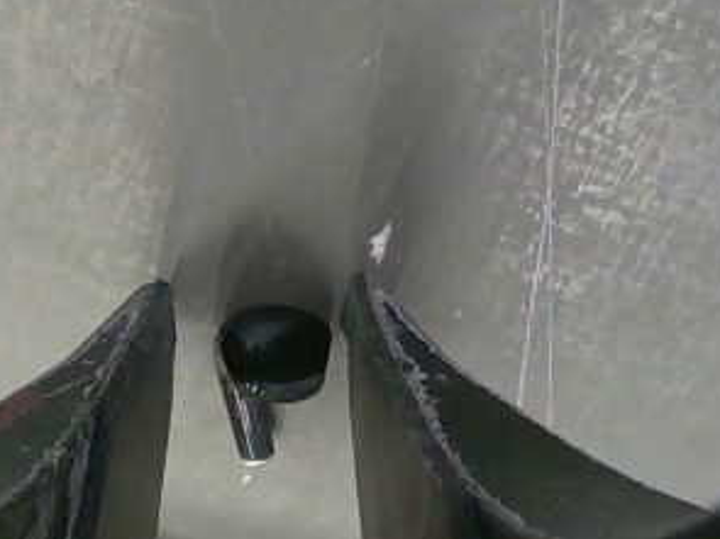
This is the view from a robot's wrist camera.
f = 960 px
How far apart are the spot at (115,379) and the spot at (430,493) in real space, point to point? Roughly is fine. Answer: Around 4 cm.
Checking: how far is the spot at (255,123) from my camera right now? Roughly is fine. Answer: Around 14 cm.
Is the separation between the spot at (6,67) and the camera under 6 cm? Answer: Nope.
